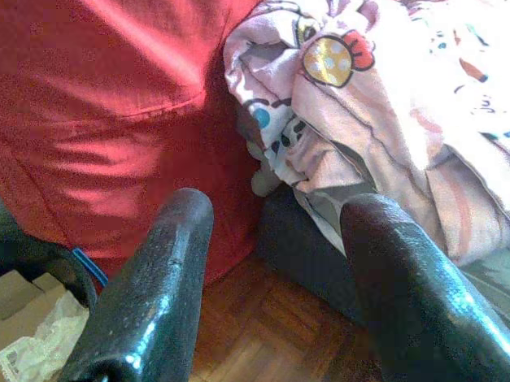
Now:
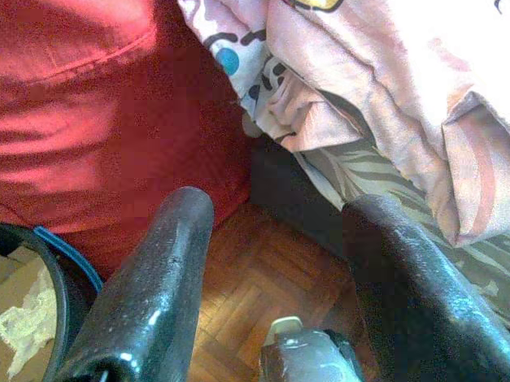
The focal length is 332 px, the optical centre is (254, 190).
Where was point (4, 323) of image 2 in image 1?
[9, 355]
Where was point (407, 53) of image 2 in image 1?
[396, 117]
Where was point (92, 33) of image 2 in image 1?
[168, 88]
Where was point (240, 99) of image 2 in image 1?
[265, 149]
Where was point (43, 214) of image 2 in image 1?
[84, 236]
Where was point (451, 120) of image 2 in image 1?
[432, 166]
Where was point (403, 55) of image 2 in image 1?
[393, 119]
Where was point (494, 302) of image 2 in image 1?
hidden
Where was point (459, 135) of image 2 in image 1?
[438, 177]
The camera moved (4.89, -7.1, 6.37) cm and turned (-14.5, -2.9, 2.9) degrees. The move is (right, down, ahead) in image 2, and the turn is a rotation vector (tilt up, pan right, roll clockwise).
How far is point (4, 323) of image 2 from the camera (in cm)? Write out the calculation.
Match in image 1: (9, 355)
Lens distortion: small
Corrected for the turn = (9, 355) rotated by (14.5, 2.9, -2.9) degrees = (59, 267)
Shift in y = 267 − 323 = -56 px
Pixels from centre = 267 − 190 = 77 px
Depth = (focal length × move down − pixels from centre × move ahead) ÷ shift = (332 × (-7.1) − 77 × 6.37) ÷ (-56) = (-2357.2 − 490.49) ÷ (-56) = -2847.69 ÷ (-56) = 50.9 cm
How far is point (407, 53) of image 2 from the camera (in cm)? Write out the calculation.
Match in image 1: (396, 117)
Lens distortion: small
Corrected for the turn = (396, 117) rotated by (14.5, 2.9, -2.9) degrees = (425, 10)
Shift in y = 10 − 53 = -43 px
Pixels from centre = 10 − 190 = -180 px
Depth = (focal length × move down − pixels from centre × move ahead) ÷ shift = (332 × (-7.1) − (-180) × 6.37) ÷ (-43) = (-2357.2 − (-1146.6)) ÷ (-43) = -1210.6 ÷ (-43) = 28.2 cm
